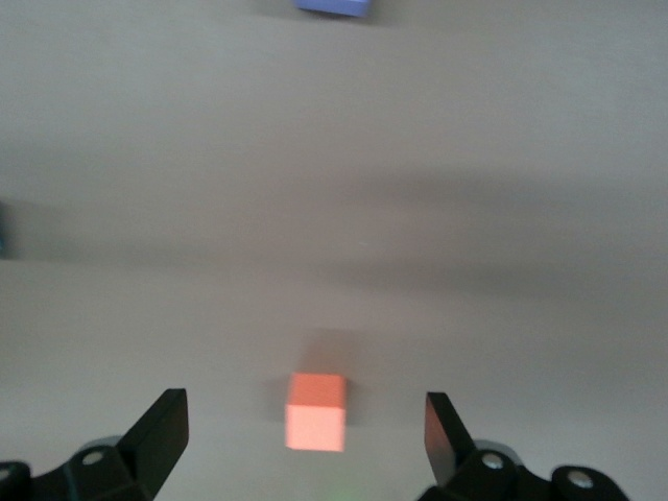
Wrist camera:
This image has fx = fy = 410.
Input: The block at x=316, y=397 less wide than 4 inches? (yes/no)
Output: yes
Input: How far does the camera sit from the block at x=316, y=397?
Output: 18.4 inches
